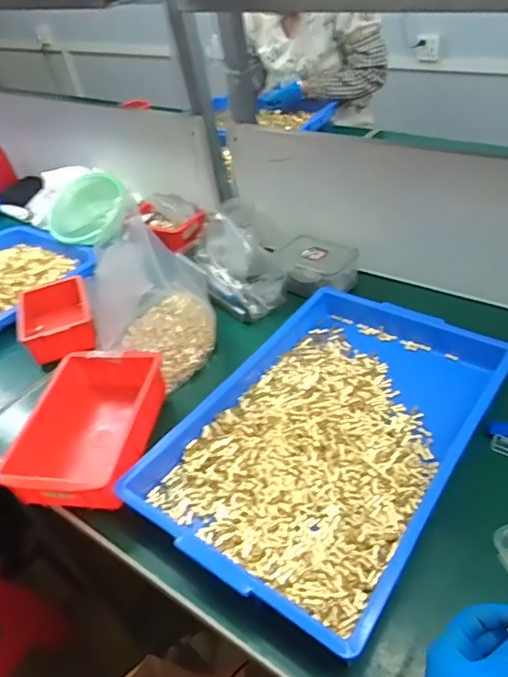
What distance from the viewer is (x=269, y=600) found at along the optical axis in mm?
425

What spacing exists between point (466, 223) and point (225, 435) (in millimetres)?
549

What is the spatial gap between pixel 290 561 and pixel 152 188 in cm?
83.6

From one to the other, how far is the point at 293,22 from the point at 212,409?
50.36 inches

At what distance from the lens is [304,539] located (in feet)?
1.647

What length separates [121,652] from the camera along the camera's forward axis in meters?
1.100

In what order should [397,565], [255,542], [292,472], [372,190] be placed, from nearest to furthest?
[397,565], [255,542], [292,472], [372,190]

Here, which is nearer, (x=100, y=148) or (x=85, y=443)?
(x=85, y=443)

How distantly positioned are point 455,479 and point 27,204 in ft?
3.475

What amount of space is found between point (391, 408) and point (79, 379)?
1.346 ft

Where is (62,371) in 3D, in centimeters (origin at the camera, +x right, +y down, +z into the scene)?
(-24.9, 4.4, 67.4)

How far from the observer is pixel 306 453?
0.578 m

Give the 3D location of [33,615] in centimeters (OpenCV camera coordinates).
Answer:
(-47.7, 60.3, 111.3)

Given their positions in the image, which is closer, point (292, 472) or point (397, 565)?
point (397, 565)

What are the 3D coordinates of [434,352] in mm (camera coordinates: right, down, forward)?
(250, 20, 688)

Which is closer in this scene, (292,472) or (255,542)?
(255,542)

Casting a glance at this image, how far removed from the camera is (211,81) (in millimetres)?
994

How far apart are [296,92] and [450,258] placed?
2.789 feet

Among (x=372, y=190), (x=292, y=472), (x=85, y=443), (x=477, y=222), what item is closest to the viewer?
(x=292, y=472)

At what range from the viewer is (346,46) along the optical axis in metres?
1.444

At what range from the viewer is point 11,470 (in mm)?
562

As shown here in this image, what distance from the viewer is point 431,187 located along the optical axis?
825 millimetres

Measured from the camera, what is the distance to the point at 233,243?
2.702ft
